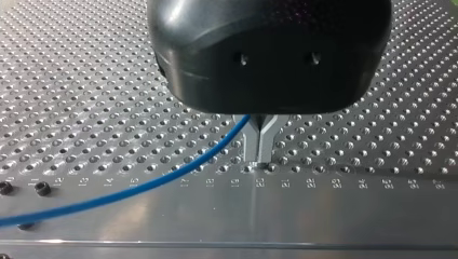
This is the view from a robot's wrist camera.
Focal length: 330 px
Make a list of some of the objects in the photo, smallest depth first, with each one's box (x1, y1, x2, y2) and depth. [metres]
1. black screw: [17, 223, 35, 231]; 0.229 m
2. black screw: [35, 181, 51, 196]; 0.248 m
3. black screw: [0, 181, 13, 195]; 0.250 m

